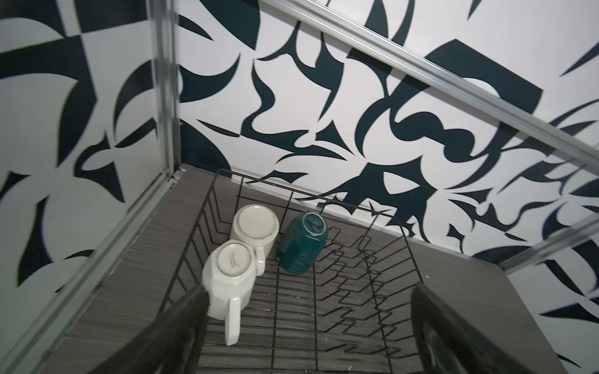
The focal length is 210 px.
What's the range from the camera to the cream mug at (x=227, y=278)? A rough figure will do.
Approx. 0.27 m.
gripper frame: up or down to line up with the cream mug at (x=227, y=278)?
Down.
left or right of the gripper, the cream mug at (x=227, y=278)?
Left.
